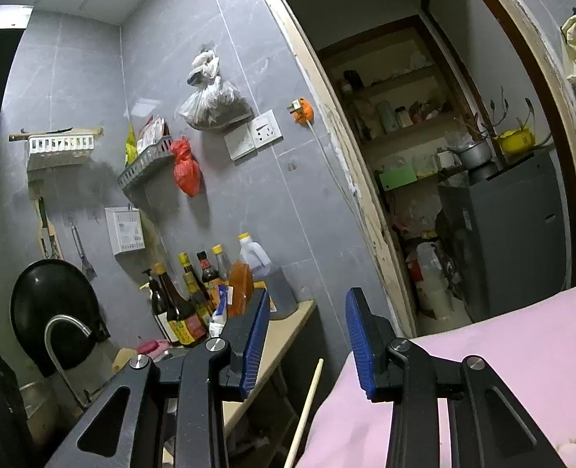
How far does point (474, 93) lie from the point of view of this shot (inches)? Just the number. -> 46.9
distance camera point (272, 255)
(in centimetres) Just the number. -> 76.4
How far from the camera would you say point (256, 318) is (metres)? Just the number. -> 0.107
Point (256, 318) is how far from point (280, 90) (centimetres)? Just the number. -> 68.5
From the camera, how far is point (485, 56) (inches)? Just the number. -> 32.6
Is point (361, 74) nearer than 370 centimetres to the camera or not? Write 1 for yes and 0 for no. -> 1
